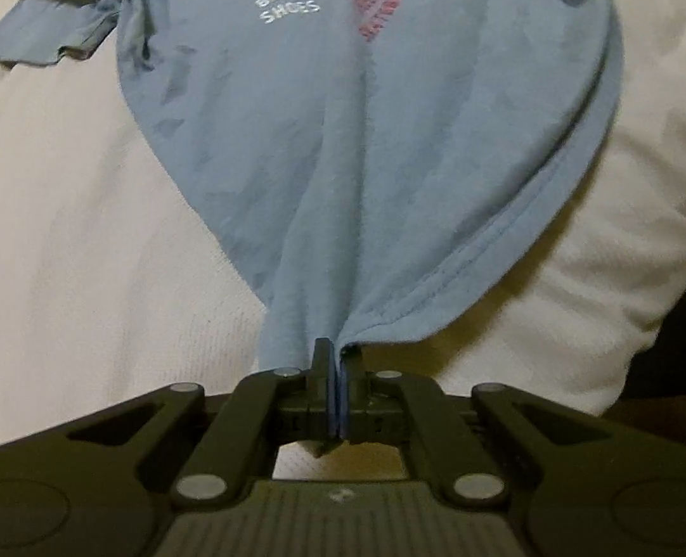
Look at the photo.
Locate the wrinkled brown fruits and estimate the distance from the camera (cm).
wrinkled brown fruits not found
I want to know how far the point at 383,275 is from the camera. Measure in cm. Roughly is fine. Digits only.
18
how far is it the point at 145,326 to the light blue T-shirt seen at 350,118
Measure in cm. Roughly is fine. Digits only.
13
Estimate the distance that separates the point at 605,336 and the point at 393,261. Measure in cm. Roughly is fine. Digits only.
11
Find a white bed and give the pixel.
1,246
